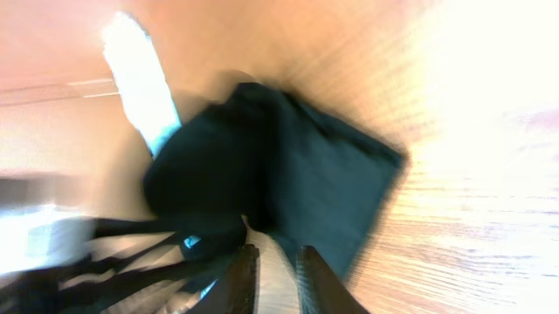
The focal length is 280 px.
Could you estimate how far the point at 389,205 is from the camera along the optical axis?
0.812 ft

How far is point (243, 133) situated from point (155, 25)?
1.418ft

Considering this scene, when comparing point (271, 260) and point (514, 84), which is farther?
point (271, 260)

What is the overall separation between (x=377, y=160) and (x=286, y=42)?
15.6 centimetres

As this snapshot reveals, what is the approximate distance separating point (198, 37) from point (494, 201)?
1.425 ft

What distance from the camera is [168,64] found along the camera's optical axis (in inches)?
22.47

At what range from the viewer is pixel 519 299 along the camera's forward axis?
186 millimetres

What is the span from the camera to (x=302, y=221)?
1.077 feet

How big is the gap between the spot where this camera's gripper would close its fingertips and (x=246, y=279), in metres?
0.02

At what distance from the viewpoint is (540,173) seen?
0.536ft

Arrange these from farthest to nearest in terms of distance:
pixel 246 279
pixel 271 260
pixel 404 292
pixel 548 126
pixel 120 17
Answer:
pixel 120 17 → pixel 271 260 → pixel 404 292 → pixel 548 126 → pixel 246 279

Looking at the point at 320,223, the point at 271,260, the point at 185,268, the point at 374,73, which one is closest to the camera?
the point at 185,268

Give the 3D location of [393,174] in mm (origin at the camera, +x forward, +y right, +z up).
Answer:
(236, 97, -15)

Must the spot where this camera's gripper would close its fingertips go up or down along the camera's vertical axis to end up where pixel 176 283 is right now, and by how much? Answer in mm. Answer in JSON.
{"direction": "down", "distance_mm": 58}

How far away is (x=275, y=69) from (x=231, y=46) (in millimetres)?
98

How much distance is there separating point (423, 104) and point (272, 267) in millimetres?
325

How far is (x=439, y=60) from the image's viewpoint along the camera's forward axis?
0.19m

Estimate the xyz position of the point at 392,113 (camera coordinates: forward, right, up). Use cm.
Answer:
(22.6, 9.2, 3.4)

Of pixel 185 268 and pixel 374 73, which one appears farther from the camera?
pixel 374 73

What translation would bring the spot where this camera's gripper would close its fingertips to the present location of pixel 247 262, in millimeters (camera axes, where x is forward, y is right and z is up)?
(-17, -8, 5)

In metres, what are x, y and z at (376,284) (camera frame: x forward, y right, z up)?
(0.279, 0.098, -0.128)

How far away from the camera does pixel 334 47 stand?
0.832 ft

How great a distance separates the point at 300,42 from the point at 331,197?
0.16m

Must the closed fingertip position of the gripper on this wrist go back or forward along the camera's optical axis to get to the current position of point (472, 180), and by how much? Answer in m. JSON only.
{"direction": "forward", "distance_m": 0.097}

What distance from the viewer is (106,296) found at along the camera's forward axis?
0.560ft

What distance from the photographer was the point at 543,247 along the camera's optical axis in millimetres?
170
